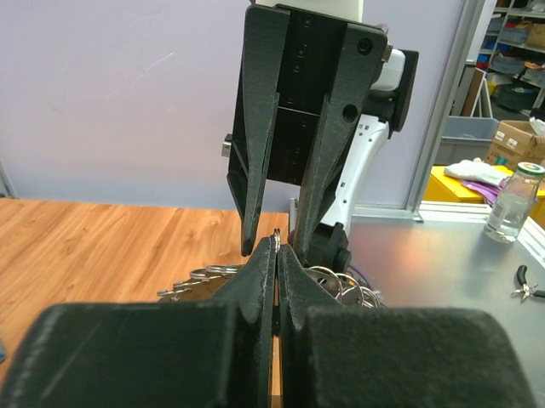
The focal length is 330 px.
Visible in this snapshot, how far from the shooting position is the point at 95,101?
71.3cm

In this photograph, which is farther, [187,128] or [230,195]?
[230,195]

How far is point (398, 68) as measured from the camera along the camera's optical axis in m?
0.465

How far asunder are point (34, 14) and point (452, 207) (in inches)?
39.38

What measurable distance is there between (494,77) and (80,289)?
524.2 cm

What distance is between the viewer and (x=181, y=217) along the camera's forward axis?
2.451ft

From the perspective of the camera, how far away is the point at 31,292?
54.4 centimetres

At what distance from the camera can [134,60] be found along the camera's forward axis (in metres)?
0.667

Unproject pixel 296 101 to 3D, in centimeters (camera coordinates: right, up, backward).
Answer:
(1.1, 6.0, -18.9)

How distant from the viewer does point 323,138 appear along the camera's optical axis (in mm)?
165

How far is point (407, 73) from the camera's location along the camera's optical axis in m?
0.491

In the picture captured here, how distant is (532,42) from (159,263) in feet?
16.763

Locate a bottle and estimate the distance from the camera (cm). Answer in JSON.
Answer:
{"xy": [515, 204], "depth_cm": 68.1}

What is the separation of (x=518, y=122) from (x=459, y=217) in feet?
3.261

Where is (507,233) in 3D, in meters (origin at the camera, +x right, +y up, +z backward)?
(0.496, -0.057, -0.712)

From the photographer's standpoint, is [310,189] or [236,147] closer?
[310,189]

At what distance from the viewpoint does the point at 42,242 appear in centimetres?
65.0

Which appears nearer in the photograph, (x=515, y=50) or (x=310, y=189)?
(x=310, y=189)
